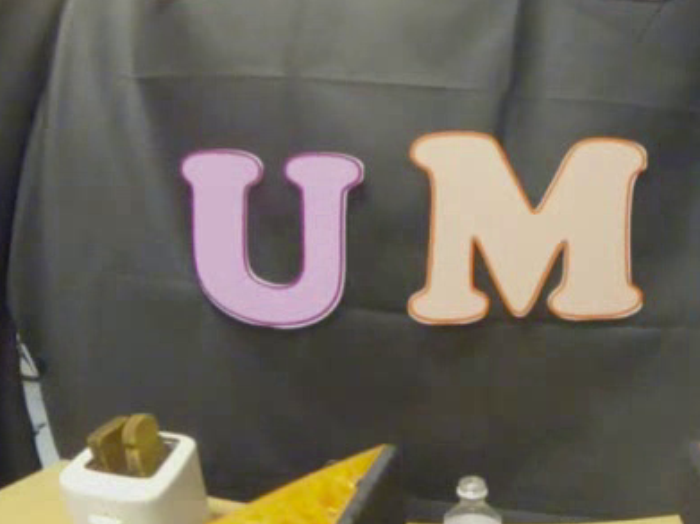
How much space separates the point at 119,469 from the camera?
2.019 ft

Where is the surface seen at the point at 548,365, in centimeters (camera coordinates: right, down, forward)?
(28.6, 18.1, 82.6)

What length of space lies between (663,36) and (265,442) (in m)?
1.016

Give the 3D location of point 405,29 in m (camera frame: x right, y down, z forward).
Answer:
(0.069, -0.430, 0.888)

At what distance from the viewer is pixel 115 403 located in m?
0.994

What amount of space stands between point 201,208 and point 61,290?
0.352 m

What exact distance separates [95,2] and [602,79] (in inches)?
39.65

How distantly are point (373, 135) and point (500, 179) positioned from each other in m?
0.213

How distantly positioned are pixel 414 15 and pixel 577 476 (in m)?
0.893

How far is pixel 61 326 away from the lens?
1.013 meters

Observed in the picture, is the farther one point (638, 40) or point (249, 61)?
point (249, 61)

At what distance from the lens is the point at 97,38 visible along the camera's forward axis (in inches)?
39.97

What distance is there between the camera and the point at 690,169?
0.787 metres

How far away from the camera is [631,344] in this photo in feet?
2.610

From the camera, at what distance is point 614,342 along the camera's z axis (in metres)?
0.802

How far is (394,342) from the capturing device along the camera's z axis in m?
0.880

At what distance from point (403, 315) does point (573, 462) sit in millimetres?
371

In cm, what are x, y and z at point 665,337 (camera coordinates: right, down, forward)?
(46.2, 13.8, 78.2)

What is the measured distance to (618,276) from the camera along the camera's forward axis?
2.633 feet

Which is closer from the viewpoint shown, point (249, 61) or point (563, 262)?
point (563, 262)
